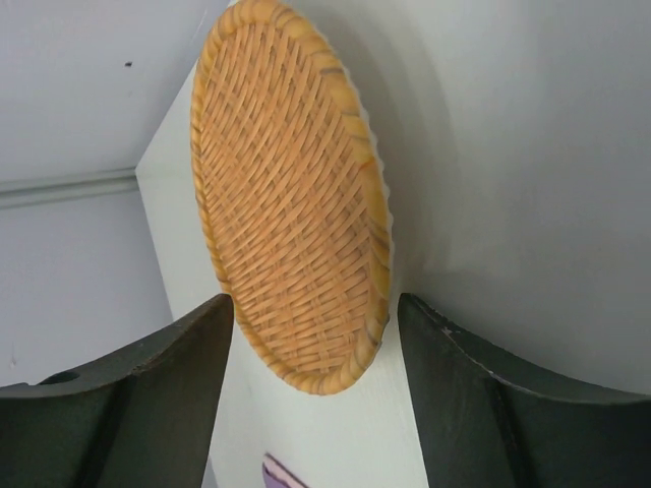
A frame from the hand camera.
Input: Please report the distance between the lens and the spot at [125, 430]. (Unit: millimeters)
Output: About 68 millimeters.
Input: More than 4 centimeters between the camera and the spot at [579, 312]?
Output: Yes.
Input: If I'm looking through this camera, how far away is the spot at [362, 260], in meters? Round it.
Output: About 0.14 meters.
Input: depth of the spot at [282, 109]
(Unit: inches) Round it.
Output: About 7 inches.
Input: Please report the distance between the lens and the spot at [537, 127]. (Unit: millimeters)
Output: About 98 millimeters.
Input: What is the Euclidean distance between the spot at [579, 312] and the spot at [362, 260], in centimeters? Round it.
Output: About 7 centimeters.
